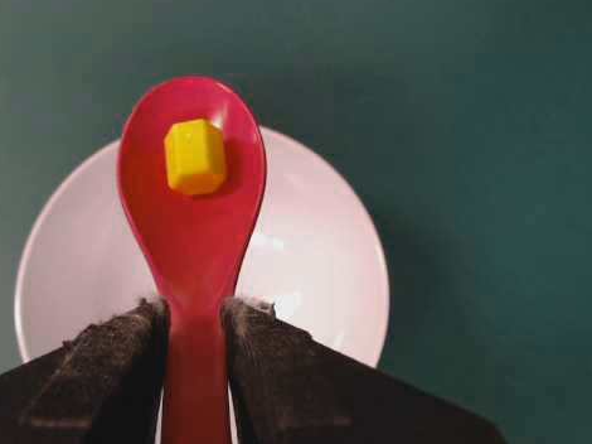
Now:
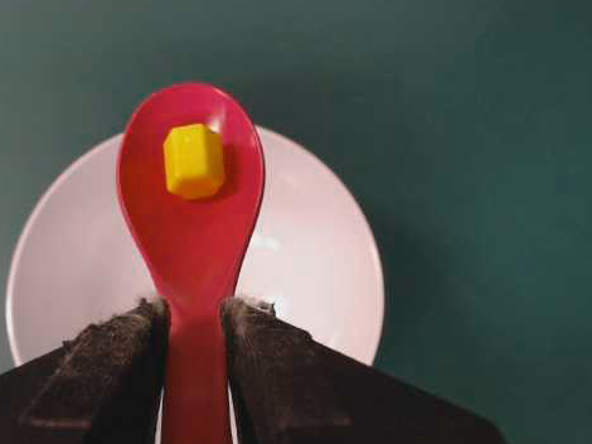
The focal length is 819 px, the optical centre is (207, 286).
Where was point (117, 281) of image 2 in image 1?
[124, 281]
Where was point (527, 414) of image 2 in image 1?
[530, 411]
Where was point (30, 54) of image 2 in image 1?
[36, 56]
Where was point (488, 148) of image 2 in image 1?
[490, 147]
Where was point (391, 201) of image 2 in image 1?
[394, 200]
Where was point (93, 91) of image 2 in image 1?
[99, 92]
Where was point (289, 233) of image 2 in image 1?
[293, 233]
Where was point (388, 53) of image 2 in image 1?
[391, 54]
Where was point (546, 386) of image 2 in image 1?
[548, 383]
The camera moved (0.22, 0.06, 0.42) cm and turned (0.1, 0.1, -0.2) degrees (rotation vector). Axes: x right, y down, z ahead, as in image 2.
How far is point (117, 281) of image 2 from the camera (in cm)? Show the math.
Same point in image 1: (124, 281)
Lens distortion: small
Corrected for the turn = (124, 281) rotated by (-0.1, -0.1, 0.2) degrees = (123, 282)
Disparity in x = 123 - 117 = 6 px, too small to triangulate
Estimated depth ≈ 38.7 cm
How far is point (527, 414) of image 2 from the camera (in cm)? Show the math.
Same point in image 1: (530, 411)
Lens distortion: small
Corrected for the turn = (530, 411) rotated by (-0.1, -0.1, 0.2) degrees = (528, 414)
Disparity in x = 528 - 527 = 1 px, too small to triangulate
Estimated depth ≈ 37.5 cm
